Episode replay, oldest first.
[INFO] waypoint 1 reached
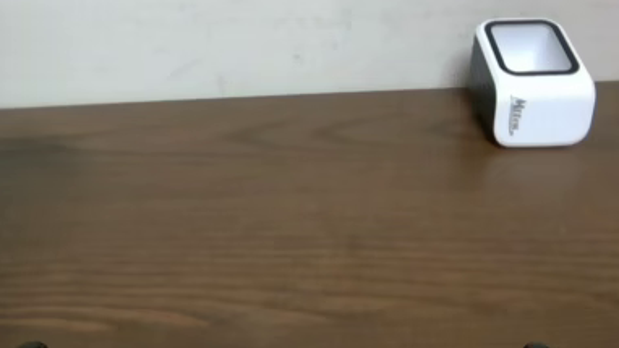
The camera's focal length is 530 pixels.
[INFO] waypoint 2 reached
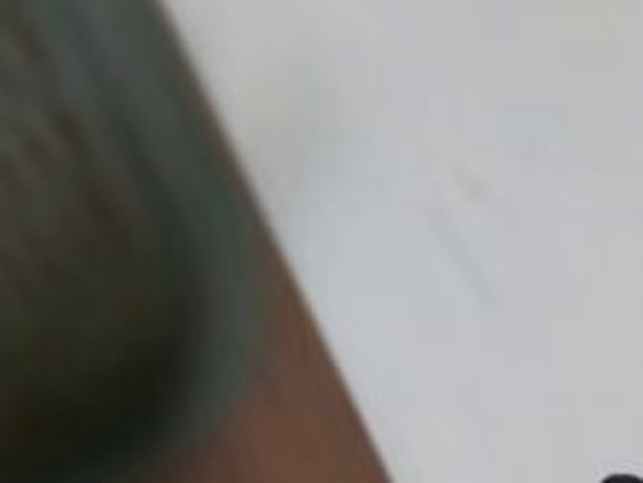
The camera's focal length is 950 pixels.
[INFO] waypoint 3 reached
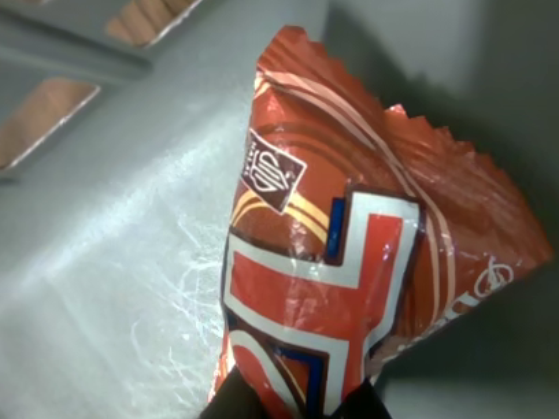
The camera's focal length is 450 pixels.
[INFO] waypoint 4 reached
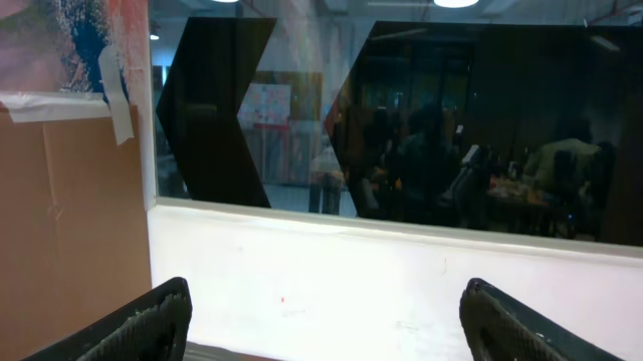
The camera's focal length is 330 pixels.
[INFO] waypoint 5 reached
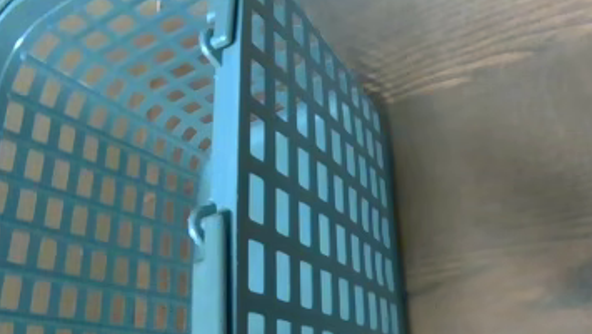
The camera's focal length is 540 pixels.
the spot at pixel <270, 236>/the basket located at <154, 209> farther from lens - the basket located at <154, 209>
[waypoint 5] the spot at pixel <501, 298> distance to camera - 16.2 inches
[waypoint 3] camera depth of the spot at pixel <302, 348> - 2.8 inches
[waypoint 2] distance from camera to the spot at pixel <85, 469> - 11.3 inches
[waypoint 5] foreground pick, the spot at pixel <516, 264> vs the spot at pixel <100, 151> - the spot at pixel <516, 264>
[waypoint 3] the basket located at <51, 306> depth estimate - 4.9 inches
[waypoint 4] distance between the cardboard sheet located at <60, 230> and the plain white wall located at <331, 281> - 20.9 inches
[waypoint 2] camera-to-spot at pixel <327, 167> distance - 26.9 inches
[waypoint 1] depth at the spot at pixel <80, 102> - 23.6 inches
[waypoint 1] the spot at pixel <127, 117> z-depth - 22.5 inches
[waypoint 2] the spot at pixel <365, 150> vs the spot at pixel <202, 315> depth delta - 13.9 inches
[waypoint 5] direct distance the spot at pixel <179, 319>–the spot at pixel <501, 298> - 12.4 inches
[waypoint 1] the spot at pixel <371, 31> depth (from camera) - 22.9 inches
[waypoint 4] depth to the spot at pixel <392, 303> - 28.8 inches
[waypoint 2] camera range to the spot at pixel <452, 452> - 26.8 inches
